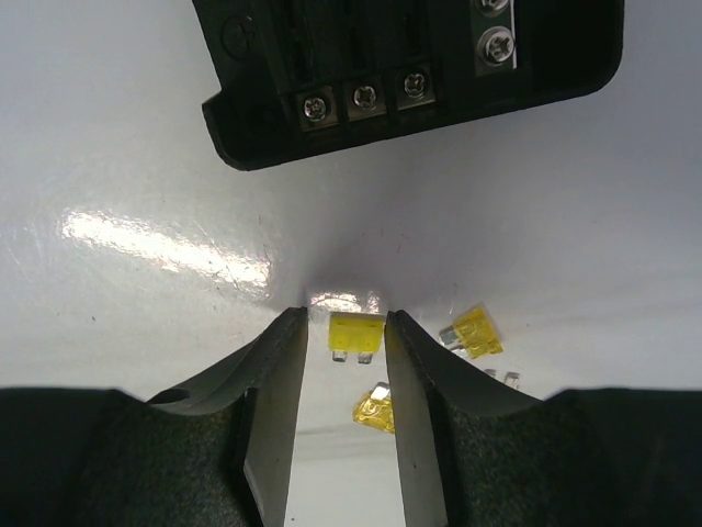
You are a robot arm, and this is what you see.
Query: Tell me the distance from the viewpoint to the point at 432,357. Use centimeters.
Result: 9.7 cm.
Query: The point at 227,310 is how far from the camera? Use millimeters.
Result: 152 mm.
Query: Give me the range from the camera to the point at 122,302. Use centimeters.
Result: 15.0 cm.
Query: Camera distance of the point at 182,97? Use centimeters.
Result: 12.0 cm.
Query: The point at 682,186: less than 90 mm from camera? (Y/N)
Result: N.
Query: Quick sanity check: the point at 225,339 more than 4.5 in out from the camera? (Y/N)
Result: Y.
